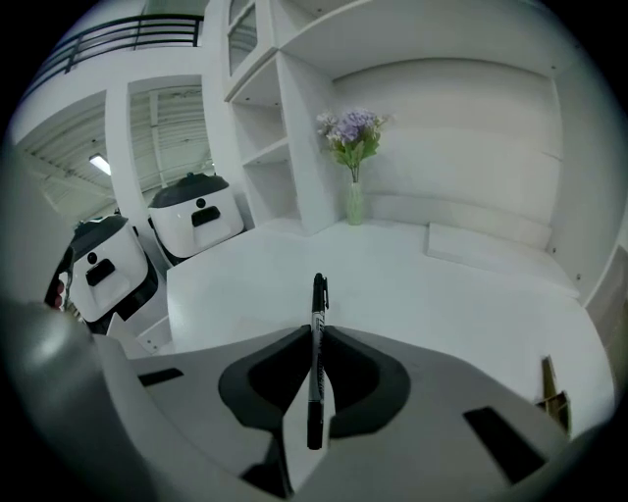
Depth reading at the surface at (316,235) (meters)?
0.424
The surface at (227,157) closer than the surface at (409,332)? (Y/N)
N
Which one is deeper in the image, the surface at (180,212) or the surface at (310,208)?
surface at (180,212)
